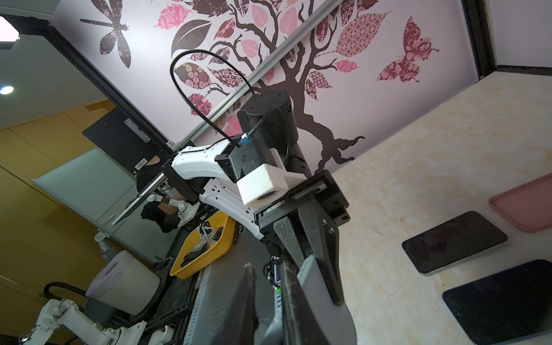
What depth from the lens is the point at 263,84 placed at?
669mm

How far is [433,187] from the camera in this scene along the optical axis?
460 millimetres

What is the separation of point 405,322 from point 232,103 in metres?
0.661

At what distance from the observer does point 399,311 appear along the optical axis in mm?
348

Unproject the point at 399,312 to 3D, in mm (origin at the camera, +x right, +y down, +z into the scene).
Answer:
(237, 251, 348)

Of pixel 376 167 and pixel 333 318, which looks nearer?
pixel 333 318

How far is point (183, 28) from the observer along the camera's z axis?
1.961 ft

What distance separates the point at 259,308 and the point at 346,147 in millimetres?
598

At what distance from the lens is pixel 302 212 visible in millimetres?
193

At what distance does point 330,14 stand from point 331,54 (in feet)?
0.337

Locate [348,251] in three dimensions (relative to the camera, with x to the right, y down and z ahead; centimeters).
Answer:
(20.2, 20.7, 48.6)

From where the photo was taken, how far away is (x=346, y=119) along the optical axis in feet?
2.368

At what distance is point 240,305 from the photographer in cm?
6.9

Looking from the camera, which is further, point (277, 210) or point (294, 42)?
point (294, 42)

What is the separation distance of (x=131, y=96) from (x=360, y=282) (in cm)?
87.0

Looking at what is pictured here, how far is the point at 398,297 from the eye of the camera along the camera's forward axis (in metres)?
0.363

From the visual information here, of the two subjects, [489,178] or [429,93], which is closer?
[489,178]
